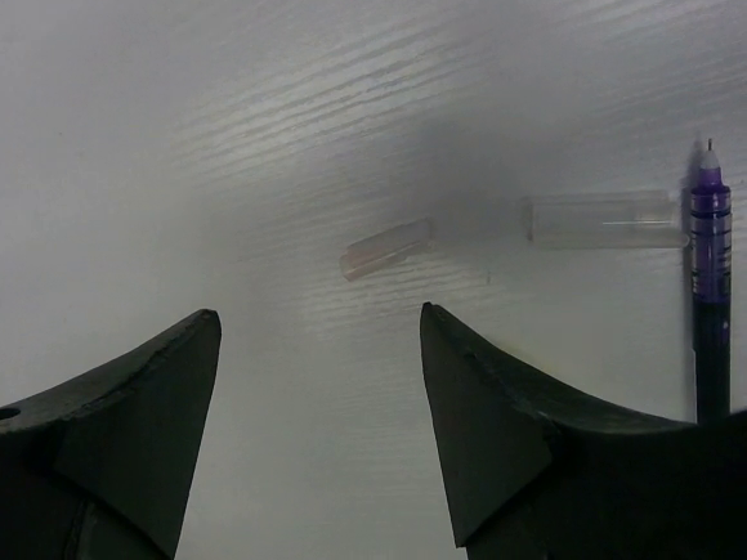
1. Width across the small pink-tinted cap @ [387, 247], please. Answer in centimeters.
1.2 cm
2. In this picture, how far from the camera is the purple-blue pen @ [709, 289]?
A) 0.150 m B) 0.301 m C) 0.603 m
A) 0.150 m
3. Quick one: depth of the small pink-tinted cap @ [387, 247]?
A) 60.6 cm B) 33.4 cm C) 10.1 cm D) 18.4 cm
D) 18.4 cm
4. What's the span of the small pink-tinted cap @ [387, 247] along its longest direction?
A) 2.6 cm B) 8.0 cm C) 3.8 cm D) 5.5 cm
C) 3.8 cm
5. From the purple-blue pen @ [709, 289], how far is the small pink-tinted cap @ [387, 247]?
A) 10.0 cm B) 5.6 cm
A) 10.0 cm
